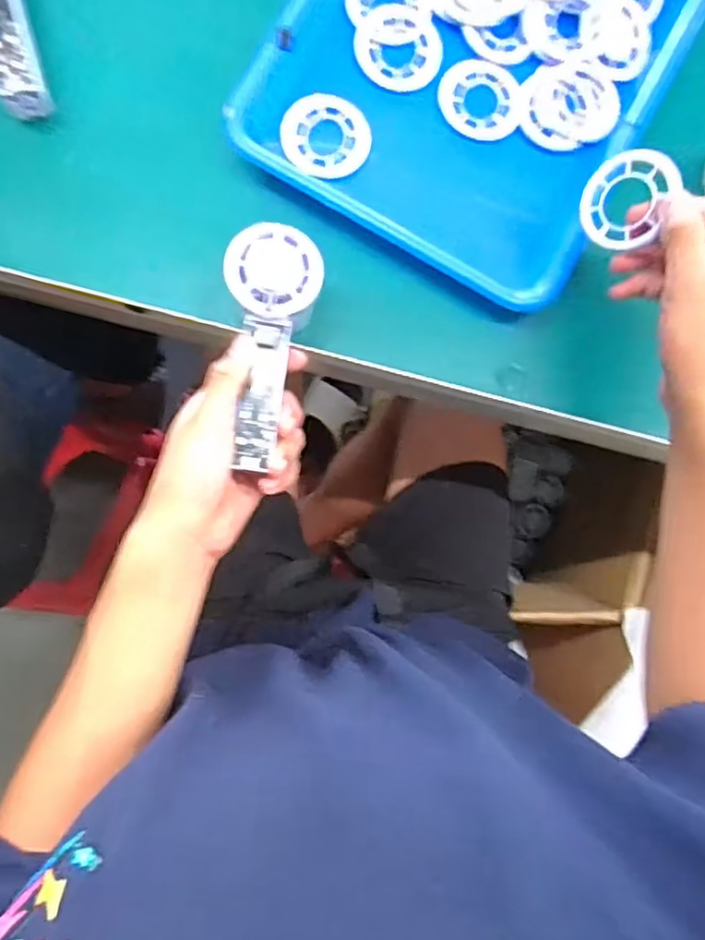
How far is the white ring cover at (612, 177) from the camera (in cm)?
39.0
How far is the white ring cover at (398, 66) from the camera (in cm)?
46.0
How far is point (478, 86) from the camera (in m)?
0.463
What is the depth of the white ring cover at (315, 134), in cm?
45.2
